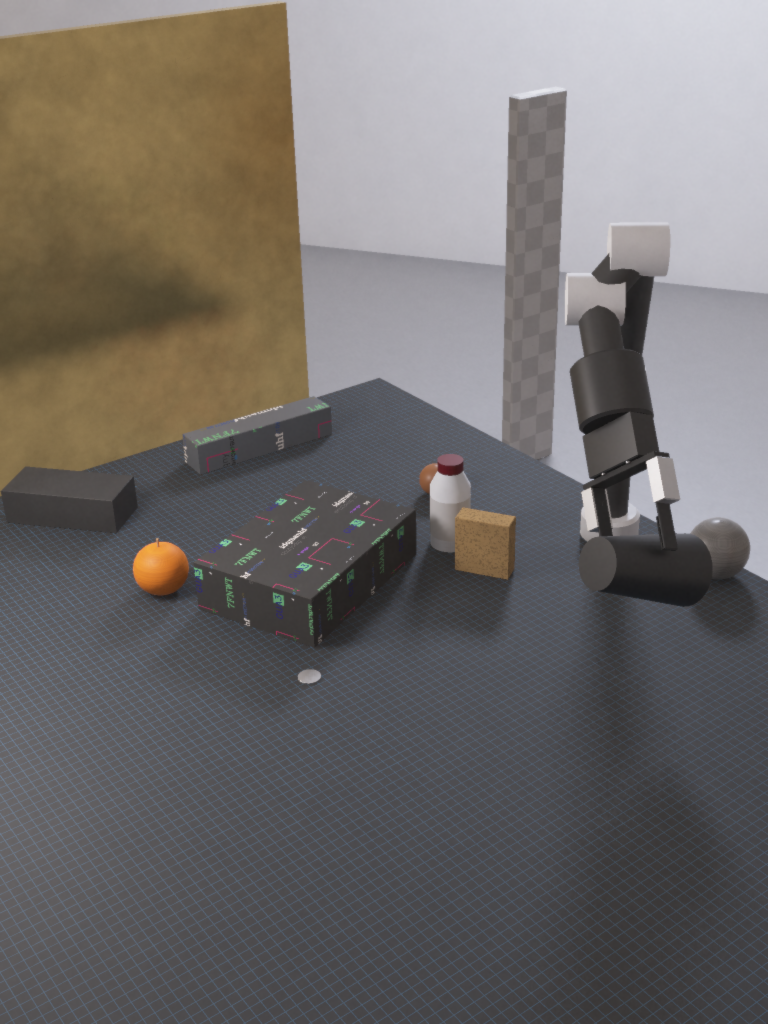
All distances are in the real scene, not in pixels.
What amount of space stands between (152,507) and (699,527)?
0.67 metres

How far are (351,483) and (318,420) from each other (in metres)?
0.15

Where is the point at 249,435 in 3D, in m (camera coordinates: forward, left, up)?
(1.734, 0.179, 0.102)

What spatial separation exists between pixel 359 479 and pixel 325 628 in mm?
361

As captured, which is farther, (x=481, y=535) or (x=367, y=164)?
(x=367, y=164)

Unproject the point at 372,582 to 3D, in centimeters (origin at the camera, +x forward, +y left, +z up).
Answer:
(144.2, 1.3, -7.8)

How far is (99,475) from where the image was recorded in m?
1.62

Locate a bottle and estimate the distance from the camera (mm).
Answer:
(447, 500), 1493 mm

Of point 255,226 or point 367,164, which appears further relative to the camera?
point 367,164

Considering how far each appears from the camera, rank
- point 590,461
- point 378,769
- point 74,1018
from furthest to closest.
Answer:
point 590,461 > point 378,769 > point 74,1018

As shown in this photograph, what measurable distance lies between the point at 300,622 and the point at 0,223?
2.583 feet

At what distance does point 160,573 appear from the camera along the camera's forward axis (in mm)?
1426

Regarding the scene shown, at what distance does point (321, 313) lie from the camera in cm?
445.9

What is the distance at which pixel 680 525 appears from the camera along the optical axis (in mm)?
3132

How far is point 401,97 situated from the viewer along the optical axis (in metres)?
4.70

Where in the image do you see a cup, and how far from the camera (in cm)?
(648, 568), 119.1 cm

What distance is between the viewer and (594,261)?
470.7 cm

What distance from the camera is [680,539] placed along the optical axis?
4.034 ft

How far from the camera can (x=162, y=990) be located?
0.98 meters
